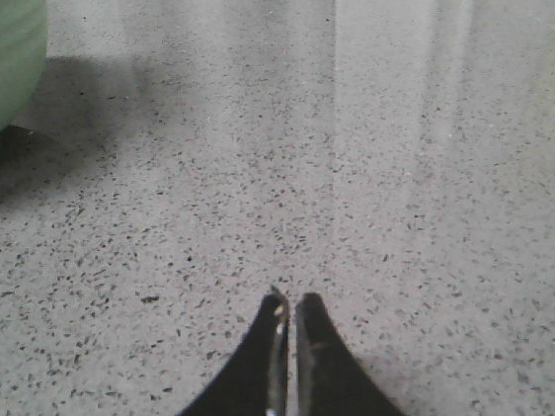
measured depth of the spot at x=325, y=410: 7.0 centimeters
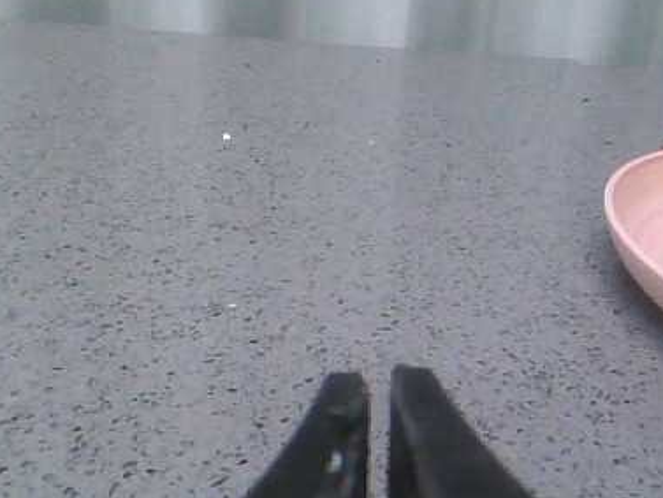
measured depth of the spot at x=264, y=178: 39.4 centimeters
